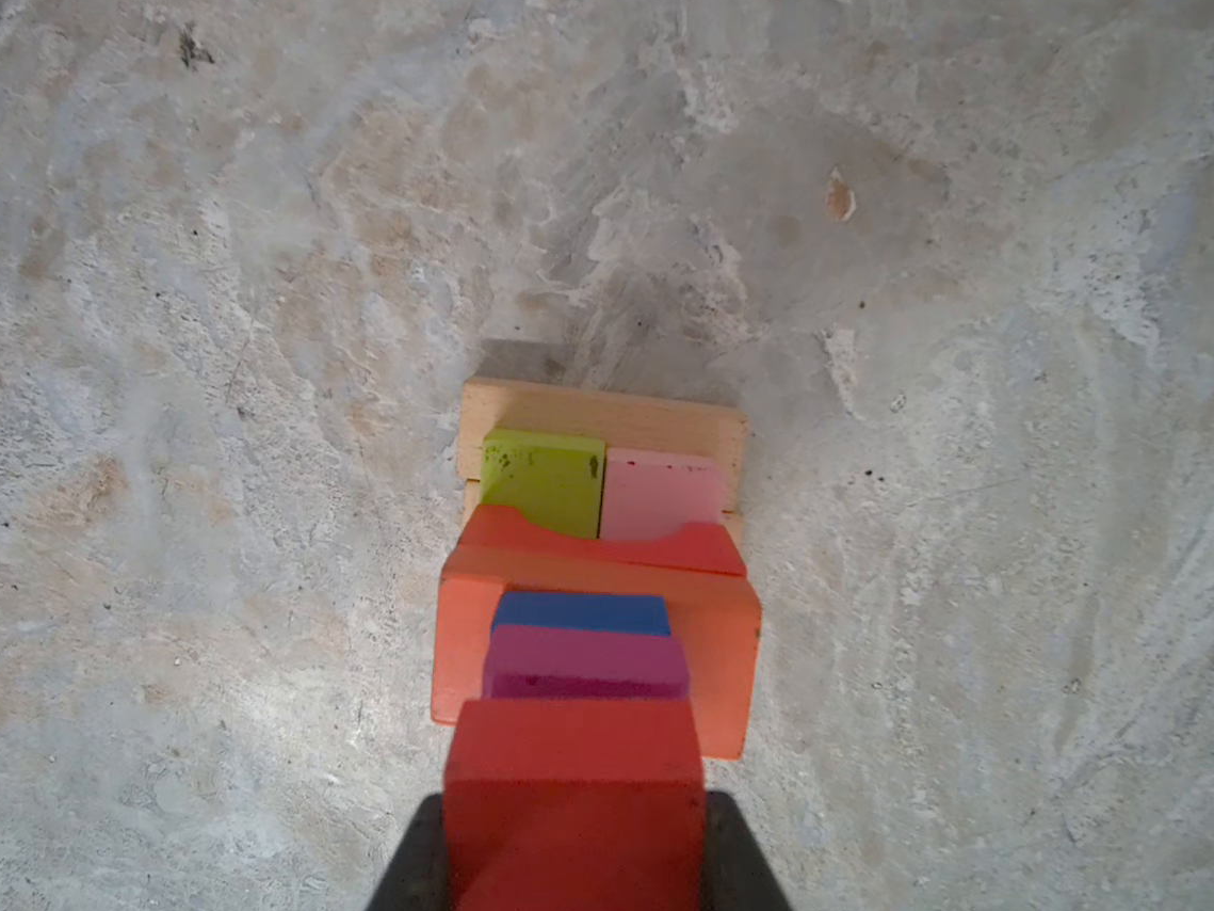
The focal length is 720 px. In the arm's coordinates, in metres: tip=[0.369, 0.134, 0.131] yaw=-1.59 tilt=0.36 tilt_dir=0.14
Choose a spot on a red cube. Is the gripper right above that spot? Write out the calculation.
Red cube: pixel (576, 880)
Spot straight below the gripper: (571, 840)
Offset right in the picture ≈ 0.001 m
Offset up in the picture ≈ 0.004 m
Picture right, in the arm's axes = (cos(yaw), sin(yaw)) = (cos(-1.59), sin(-1.59)) = (-0.019, -1.000)
Picture up, in the arm's axes = (-sin(yaw), cos(yaw)) = (1.000, -0.019)
Move = offset right × picture right + offset up × picture up = 0.001 × (-0.019, -1.000) + 0.004 × (1.000, -0.019) = (0.004, -0.001) m
Goal = tip + move = (0.369, 0.134) + (0.004, -0.001) = (0.373, 0.133) m
Length of the move = √(0.004² + (-0.001)²) = 0.004 m
Lined up (within 0.02 m)? 0.004 < 0.02, so yes
